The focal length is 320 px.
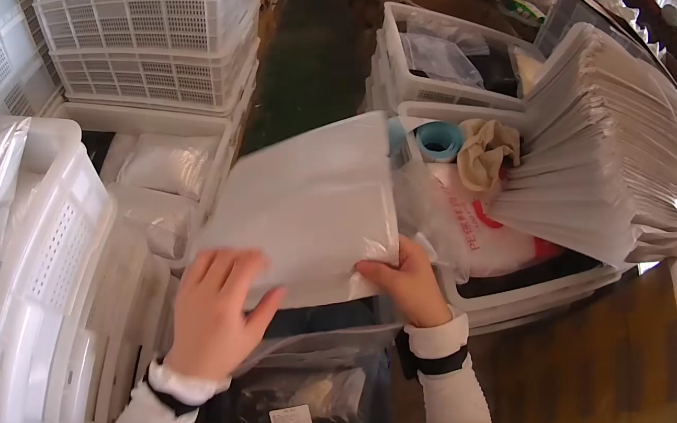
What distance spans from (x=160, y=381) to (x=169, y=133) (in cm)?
71.8

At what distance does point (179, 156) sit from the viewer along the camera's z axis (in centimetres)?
70.7

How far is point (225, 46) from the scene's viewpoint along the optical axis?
0.640 metres

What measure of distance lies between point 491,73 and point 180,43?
78.2 centimetres

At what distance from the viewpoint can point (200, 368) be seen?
0.226 m

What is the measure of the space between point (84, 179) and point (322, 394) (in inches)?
14.24

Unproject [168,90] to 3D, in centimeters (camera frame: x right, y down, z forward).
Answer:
(-44.3, -31.3, 71.6)

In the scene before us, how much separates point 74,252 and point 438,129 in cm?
57.0

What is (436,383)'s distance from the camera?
1.071ft

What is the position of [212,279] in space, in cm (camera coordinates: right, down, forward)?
(-10.1, 5.8, 24.5)

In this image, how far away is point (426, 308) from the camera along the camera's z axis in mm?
317

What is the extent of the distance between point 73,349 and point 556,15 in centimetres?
154.1

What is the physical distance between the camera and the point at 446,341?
31.5 cm

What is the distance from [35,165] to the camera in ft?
0.642

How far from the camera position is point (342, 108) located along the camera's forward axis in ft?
4.513

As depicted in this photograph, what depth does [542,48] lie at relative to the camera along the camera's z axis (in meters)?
0.934

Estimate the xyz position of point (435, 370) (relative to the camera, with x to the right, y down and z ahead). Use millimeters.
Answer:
(115, 184, 329)
